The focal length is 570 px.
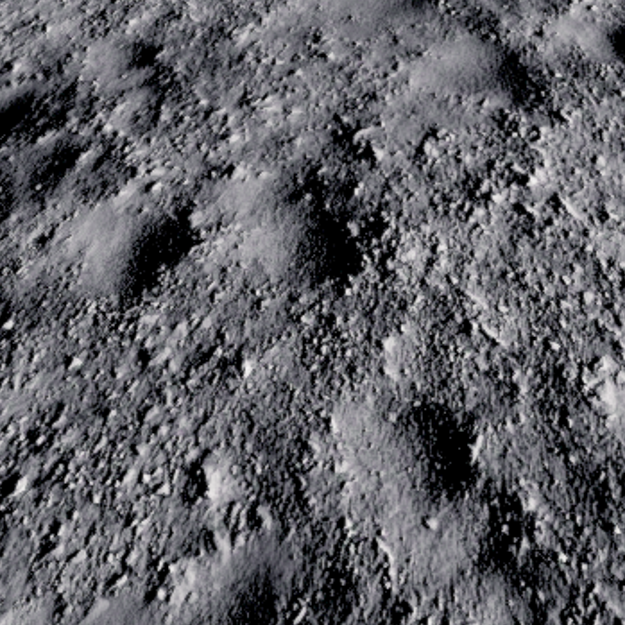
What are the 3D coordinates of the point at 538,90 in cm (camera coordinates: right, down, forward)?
(173, -170, 407)

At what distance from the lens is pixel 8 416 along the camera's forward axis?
9.90ft

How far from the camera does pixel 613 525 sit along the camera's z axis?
7.69 feet

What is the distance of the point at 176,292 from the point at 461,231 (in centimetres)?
169

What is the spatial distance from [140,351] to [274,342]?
698mm

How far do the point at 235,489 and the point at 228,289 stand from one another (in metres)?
1.12

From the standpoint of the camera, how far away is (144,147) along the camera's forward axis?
4.12 metres

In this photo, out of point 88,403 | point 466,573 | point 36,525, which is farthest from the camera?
point 88,403

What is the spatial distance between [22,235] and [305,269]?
181cm

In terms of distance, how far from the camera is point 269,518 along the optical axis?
8.41 ft

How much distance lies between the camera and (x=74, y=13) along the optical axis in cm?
532

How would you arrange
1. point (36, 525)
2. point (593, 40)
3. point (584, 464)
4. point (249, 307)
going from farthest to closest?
point (593, 40) → point (249, 307) → point (36, 525) → point (584, 464)

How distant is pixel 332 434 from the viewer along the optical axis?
8.98 feet

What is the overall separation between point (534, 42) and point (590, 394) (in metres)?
3.24

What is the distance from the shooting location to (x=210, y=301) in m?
3.27

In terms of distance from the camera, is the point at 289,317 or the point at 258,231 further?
the point at 258,231

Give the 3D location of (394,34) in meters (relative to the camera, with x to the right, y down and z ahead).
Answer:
(0.72, -2.40, 4.67)

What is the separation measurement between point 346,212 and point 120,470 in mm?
1866

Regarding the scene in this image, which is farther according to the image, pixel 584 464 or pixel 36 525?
pixel 36 525

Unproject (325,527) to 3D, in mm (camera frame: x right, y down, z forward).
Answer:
(70, 886, 2511)

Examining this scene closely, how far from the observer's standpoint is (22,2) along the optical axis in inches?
215

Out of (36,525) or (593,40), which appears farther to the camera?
(593,40)

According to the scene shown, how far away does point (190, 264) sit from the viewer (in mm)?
3441
